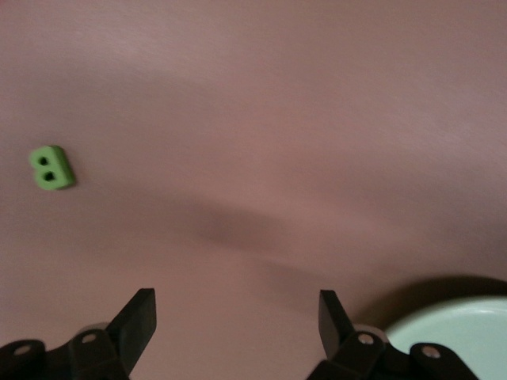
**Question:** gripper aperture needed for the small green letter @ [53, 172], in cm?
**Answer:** About 2.6 cm.

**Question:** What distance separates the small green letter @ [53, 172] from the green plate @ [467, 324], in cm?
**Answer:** About 32.5 cm.

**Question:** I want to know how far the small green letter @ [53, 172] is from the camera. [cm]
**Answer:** About 22.5 cm.

